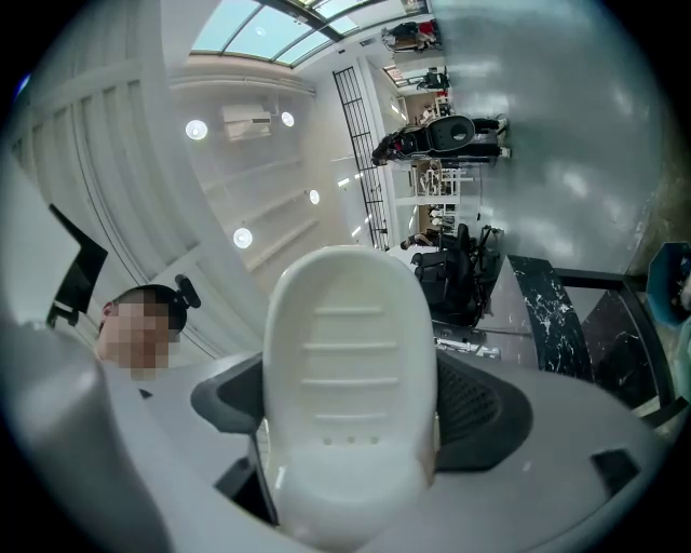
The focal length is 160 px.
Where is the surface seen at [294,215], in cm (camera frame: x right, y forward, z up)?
(-209.6, 623.7, 226.7)

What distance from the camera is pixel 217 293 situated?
149.1 cm

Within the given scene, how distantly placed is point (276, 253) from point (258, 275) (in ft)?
3.657

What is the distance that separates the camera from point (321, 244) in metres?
7.844

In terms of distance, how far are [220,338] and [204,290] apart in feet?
1.983

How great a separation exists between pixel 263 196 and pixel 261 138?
6.603ft

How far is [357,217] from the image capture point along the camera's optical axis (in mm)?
7138

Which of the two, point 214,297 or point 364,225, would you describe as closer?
point 214,297

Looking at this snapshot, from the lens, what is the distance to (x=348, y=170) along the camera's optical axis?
5.842 metres

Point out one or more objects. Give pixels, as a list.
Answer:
- white soap dish [350, 378]

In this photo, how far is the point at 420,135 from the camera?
1.252m

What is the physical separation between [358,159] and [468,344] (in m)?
6.580

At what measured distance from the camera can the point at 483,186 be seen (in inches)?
86.54

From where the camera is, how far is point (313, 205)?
687.9 cm

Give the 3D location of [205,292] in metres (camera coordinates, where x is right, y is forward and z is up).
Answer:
(-1.461, 1.382, -0.217)

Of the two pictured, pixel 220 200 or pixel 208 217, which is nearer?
pixel 208 217

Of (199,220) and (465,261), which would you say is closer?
(199,220)

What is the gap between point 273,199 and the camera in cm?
529.9
